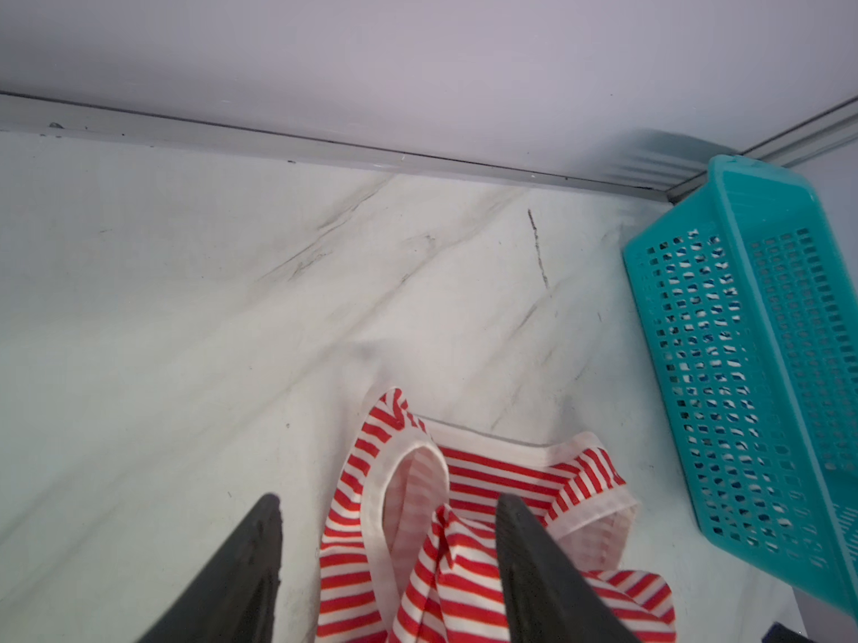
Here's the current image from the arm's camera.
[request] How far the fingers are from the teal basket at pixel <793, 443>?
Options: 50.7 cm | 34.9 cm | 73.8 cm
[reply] 34.9 cm
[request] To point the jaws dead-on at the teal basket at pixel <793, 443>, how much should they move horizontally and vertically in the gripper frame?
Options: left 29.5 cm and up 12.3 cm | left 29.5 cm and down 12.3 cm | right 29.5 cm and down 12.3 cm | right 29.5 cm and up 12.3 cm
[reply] right 29.5 cm and down 12.3 cm
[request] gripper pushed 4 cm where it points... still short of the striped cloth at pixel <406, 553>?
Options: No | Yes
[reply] Yes
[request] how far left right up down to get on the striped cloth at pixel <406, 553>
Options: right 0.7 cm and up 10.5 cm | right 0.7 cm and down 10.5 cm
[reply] right 0.7 cm and down 10.5 cm
